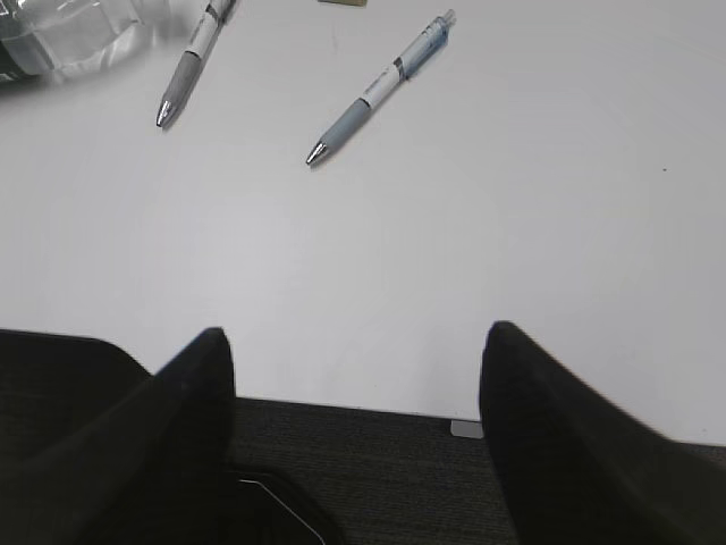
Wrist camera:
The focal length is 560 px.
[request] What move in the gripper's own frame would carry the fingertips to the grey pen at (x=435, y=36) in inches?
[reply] 2.2 in right, 2.0 in up and 11.4 in forward.
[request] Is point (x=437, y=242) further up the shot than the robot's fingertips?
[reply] Yes.
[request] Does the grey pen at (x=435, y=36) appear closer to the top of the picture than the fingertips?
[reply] Yes.
